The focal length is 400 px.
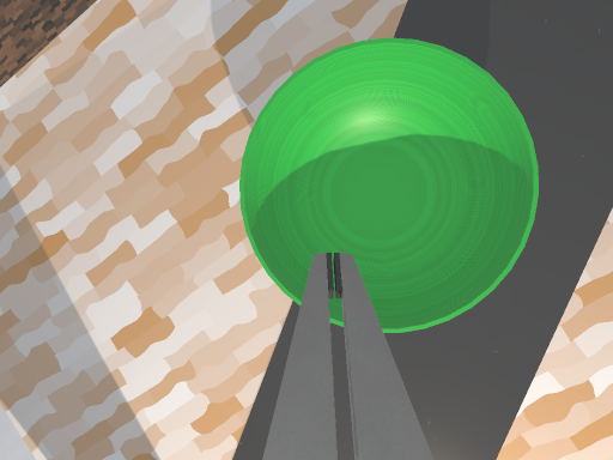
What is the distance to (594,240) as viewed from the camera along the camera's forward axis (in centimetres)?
32.4

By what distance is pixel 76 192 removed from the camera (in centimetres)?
39.2

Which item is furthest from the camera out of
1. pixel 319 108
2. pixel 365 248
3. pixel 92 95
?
pixel 92 95

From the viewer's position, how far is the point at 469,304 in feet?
0.860

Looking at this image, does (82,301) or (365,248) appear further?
(82,301)

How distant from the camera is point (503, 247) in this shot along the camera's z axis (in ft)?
0.898

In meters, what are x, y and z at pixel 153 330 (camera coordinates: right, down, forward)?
(-0.146, 0.096, 0.388)

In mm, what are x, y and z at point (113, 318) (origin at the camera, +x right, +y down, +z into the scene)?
(-188, 86, 394)

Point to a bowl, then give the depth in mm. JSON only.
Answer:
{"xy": [392, 179], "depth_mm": 341}

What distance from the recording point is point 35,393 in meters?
0.412

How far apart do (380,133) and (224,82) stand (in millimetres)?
147

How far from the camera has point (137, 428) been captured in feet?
1.301

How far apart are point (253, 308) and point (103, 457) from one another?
0.723 feet

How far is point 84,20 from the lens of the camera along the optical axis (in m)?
0.381

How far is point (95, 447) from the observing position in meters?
0.405

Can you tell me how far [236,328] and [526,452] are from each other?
271 mm

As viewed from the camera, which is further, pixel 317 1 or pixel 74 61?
pixel 74 61

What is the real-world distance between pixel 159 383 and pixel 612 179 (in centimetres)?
43.3
